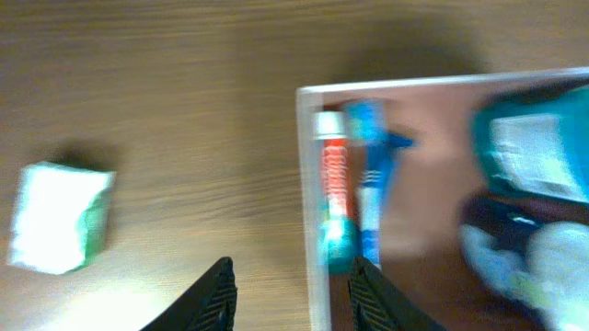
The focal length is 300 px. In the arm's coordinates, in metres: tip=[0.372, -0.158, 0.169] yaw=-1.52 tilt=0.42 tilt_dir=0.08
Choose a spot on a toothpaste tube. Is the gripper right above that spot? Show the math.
Toothpaste tube: pixel (336, 185)
Where the gripper would land: (296, 195)
Offset right in the picture ≈ 0.036 m
Offset up in the picture ≈ 0.010 m
Picture right, in the arm's axes = (cos(yaw), sin(yaw)) = (cos(-1.52), sin(-1.52)) = (0.051, -0.999)
Picture up, in the arm's axes = (-sin(yaw), cos(yaw)) = (0.999, 0.051)
Move = offset right × picture right + offset up × picture up = 0.036 × (0.051, -0.999) + 0.010 × (0.999, 0.051) = (0.012, -0.035) m
Target = tip + move = (0.372, -0.158) + (0.012, -0.035) = (0.384, -0.193) m
Length of the move = √(0.012² + (-0.035)²) = 0.037 m
Lined up (within 0.02 m)? 0.037 ≥ 0.02, so no
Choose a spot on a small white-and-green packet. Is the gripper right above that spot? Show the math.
Small white-and-green packet: pixel (60, 216)
Where the gripper would land: (296, 195)
Offset right in the picture ≈ -0.204 m
Offset up in the picture ≈ -0.019 m
Picture right, in the arm's axes = (cos(yaw), sin(yaw)) = (cos(-1.52), sin(-1.52)) = (0.051, -0.999)
Picture up, in the arm's axes = (-sin(yaw), cos(yaw)) = (0.999, 0.051)
Move = offset right × picture right + offset up × picture up = -0.204 × (0.051, -0.999) + (-0.019) × (0.999, 0.051) = (-0.029, 0.203) m
Target = tip + move = (0.372, -0.158) + (-0.029, 0.203) = (0.343, 0.045) m
Length of the move = √((-0.029)² + 0.203²) = 0.205 m
Lined up (within 0.02 m)? 0.205 ≥ 0.02, so no
